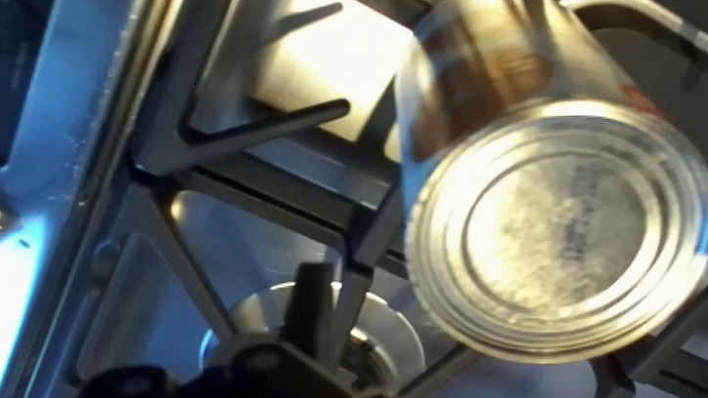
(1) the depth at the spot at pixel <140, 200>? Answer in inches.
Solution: 11.7 inches
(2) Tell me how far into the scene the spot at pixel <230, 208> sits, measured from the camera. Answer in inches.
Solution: 13.8 inches
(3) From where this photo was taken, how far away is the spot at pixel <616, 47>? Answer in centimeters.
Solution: 30.3 centimeters
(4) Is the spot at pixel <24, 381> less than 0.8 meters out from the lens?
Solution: Yes
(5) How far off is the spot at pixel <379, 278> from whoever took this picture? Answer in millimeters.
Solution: 395 millimeters
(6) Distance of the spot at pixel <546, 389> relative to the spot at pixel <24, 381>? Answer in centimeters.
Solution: 29.2 centimeters
